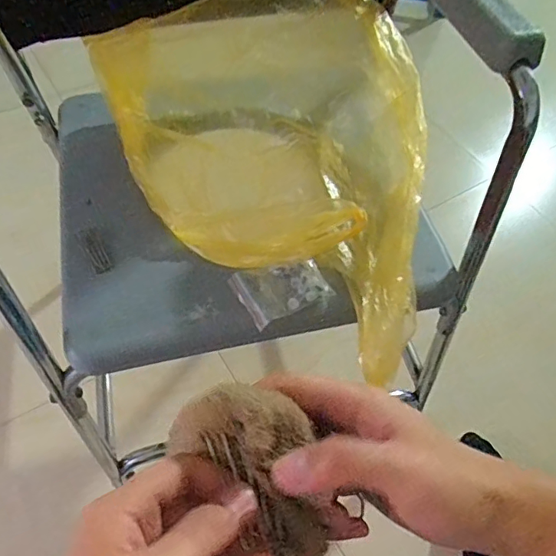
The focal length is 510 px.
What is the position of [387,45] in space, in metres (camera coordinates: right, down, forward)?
(0.129, -0.273, 0.603)

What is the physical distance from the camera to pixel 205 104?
0.678 meters

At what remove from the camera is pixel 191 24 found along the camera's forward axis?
62.0 cm

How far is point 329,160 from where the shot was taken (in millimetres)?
615

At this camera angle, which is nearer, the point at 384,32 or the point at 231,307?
the point at 231,307

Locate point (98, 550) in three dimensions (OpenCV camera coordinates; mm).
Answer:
(-76, 116, 214)

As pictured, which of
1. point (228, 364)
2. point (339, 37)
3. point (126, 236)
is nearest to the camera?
point (126, 236)

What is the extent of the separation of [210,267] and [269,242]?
0.230ft

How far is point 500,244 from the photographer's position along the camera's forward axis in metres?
1.038

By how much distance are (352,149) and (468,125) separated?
698 mm

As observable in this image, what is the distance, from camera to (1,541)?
2.458 ft

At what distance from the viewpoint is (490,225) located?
53.2cm

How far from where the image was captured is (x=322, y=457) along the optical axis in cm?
22.9

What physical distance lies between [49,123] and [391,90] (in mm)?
446

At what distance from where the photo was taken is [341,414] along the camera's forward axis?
0.263 metres

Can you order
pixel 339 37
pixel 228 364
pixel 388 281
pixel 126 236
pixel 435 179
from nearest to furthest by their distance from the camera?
pixel 388 281
pixel 126 236
pixel 339 37
pixel 228 364
pixel 435 179

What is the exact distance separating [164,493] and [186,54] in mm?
558

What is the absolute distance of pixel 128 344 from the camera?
19.61 inches

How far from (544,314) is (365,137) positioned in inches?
23.13

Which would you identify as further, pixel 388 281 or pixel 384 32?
pixel 384 32

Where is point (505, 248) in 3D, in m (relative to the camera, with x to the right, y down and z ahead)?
(0.454, -0.058, 1.029)

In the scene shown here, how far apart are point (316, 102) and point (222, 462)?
1.750 ft
